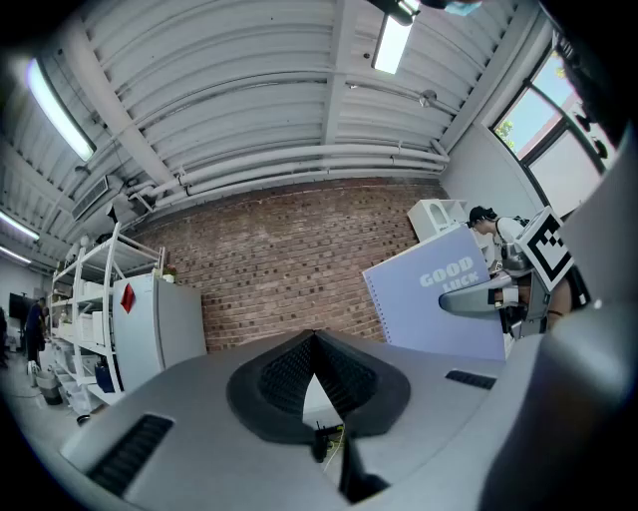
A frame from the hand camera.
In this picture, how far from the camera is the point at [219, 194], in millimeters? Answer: It's roughly 1526 mm from the lens.
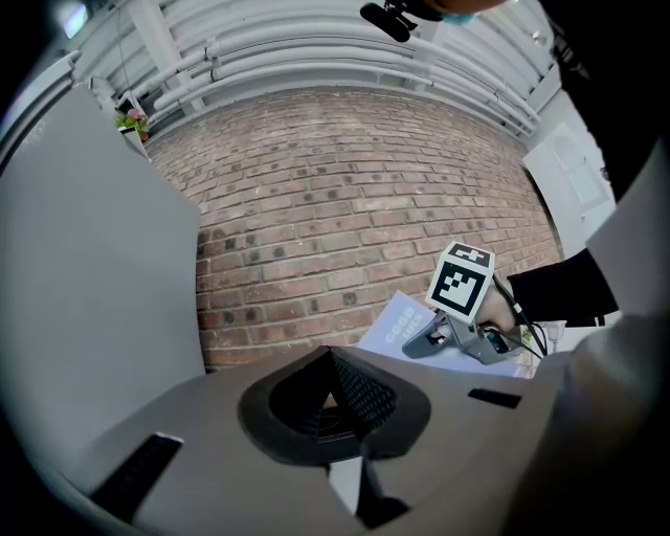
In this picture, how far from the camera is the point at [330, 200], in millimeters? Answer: It's roughly 514 mm from the lens.
